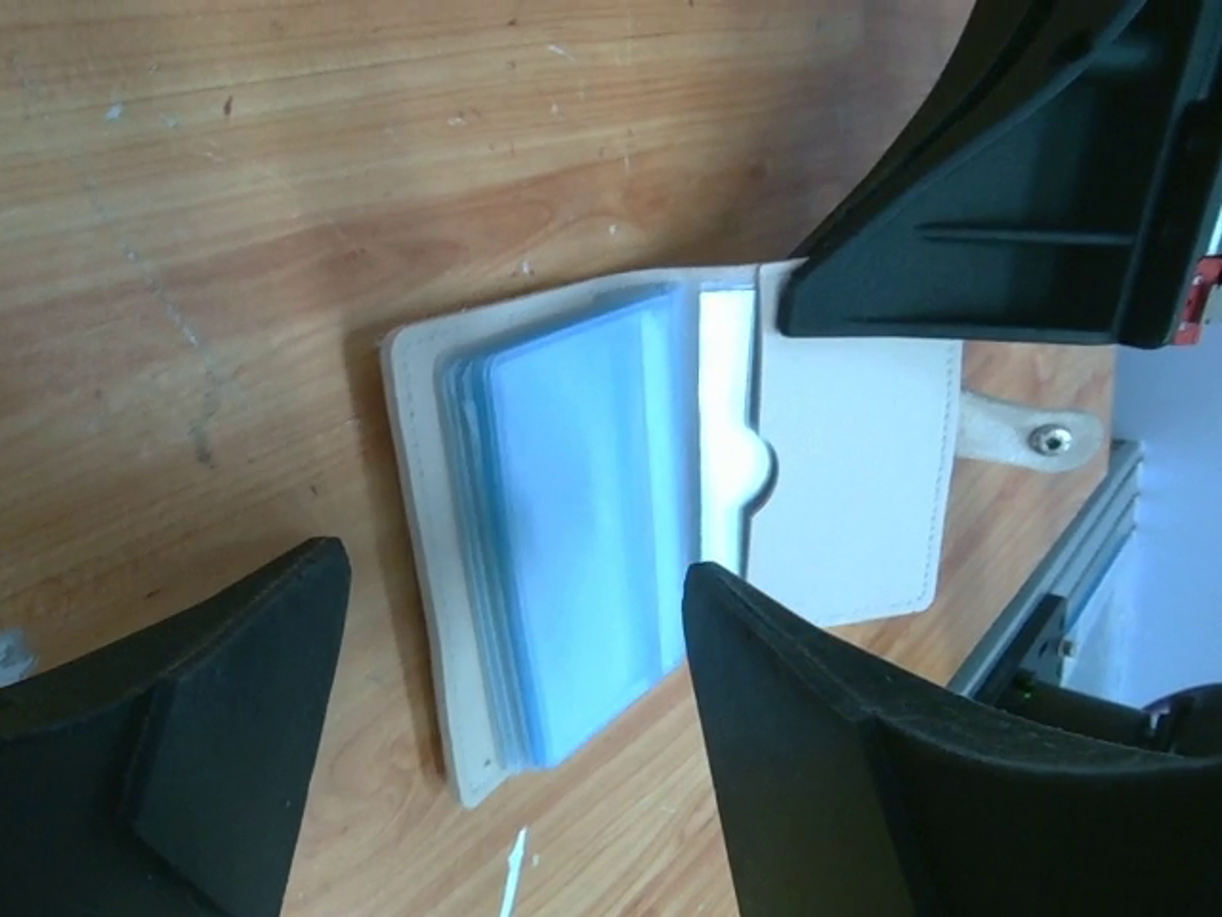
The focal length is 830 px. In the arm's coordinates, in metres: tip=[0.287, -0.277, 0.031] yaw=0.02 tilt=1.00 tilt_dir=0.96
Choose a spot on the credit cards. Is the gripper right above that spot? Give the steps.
Credit cards: at (575, 526)
Going straight down, the gripper lands at: (432, 550)
Gap right in the picture ≈ 0.031 m
Gap up in the picture ≈ 0.003 m
Picture right, in the arm's axes = (cos(yaw), sin(yaw)) = (cos(0.02), sin(0.02)) = (1.000, 0.020)
Picture up, in the arm's axes = (-sin(yaw), cos(yaw)) = (-0.020, 1.000)
Move = gap right × picture right + gap up × picture up = 0.031 × (1.000, 0.020) + 0.003 × (-0.020, 1.000) = (0.031, 0.004) m
New position = tip + move = (0.287, -0.277) + (0.031, 0.004) = (0.318, -0.273) m
Distance to move = √(0.031² + 0.004²) = 0.031 m
Lined up (within 0.02 m)? 0.031 ≥ 0.02, so no
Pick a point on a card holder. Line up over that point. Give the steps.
Card holder: at (844, 476)
Going straight down, the gripper lands at: (432, 550)
Gap right in the picture ≈ 0.105 m
Gap up in the picture ≈ 0.011 m
Picture right, in the arm's axes = (cos(yaw), sin(yaw)) = (cos(0.02), sin(0.02)) = (1.000, 0.020)
Picture up, in the arm's axes = (-sin(yaw), cos(yaw)) = (-0.020, 1.000)
Move = gap right × picture right + gap up × picture up = 0.105 × (1.000, 0.020) + 0.011 × (-0.020, 1.000) = (0.105, 0.013) m
New position = tip + move = (0.287, -0.277) + (0.105, 0.013) = (0.392, -0.264) m
Distance to move = √(0.105² + 0.013²) = 0.106 m
Lined up before the move (within 0.02 m)? 0.106 ≥ 0.02, so no
